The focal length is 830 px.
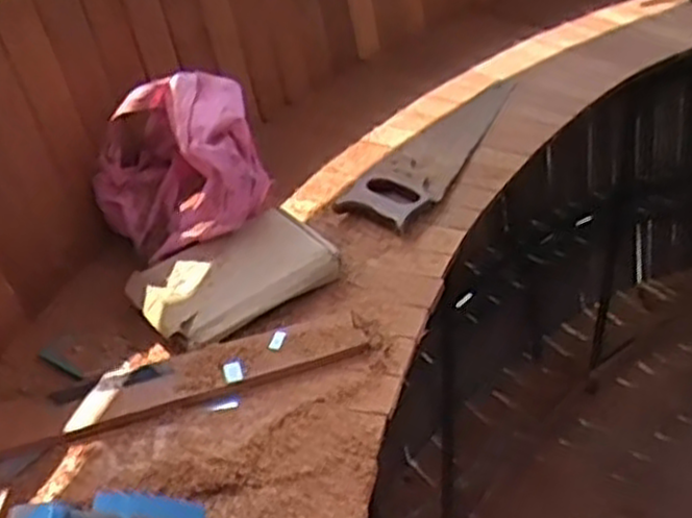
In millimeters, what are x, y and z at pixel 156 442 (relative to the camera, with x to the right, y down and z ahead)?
(-177, 171, 781)

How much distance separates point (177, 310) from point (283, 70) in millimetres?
630

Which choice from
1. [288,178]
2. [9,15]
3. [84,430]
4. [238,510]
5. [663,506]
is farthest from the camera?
[663,506]

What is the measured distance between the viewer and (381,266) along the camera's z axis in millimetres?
980

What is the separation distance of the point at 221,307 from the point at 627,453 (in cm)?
126.3

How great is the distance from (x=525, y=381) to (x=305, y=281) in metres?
1.229

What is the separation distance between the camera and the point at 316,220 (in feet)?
3.503

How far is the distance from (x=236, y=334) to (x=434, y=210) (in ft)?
1.034

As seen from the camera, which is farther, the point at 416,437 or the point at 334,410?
the point at 416,437

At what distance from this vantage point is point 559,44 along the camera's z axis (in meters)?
1.610

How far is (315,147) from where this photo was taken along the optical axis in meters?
1.347

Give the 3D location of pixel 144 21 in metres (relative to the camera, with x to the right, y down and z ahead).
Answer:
(-0.267, -0.314, 1.110)

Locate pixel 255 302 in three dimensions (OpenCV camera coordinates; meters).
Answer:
(-0.097, 0.047, 0.898)

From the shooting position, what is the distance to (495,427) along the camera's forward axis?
188.1 cm

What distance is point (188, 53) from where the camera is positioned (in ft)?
3.875

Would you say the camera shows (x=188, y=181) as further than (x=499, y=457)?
No

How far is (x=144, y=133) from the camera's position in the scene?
1083 millimetres

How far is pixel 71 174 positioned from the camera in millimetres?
1000

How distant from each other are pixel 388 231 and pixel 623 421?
3.705 feet

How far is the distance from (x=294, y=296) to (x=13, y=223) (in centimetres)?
31.8

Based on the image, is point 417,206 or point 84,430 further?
point 417,206

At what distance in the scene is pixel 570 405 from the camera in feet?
6.371

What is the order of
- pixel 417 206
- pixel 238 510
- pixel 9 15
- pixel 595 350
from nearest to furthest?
pixel 238 510, pixel 9 15, pixel 417 206, pixel 595 350
